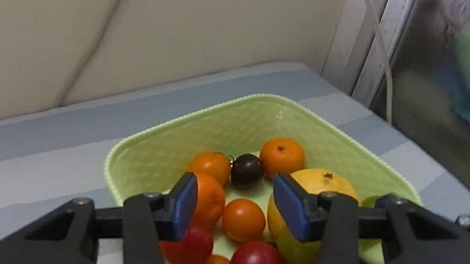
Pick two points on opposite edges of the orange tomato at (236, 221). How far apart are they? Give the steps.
True size ≈ 2.8 cm
Opposite edges: (220, 226), (264, 215)
Size in the image = √((264 − 220)² + (226 − 215)²) = 45 px
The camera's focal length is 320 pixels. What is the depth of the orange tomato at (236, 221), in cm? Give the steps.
Depth = focal length × true size / size in the image = 320 × 2.8 / 45 = 19.9 cm
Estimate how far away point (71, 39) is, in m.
0.280
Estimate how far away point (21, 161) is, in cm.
23.1
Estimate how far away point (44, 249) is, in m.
0.061
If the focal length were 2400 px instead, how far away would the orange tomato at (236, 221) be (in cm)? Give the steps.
Depth = focal length × true size / size in the image = 2400 × 2.8 / 45 = 149.3 cm
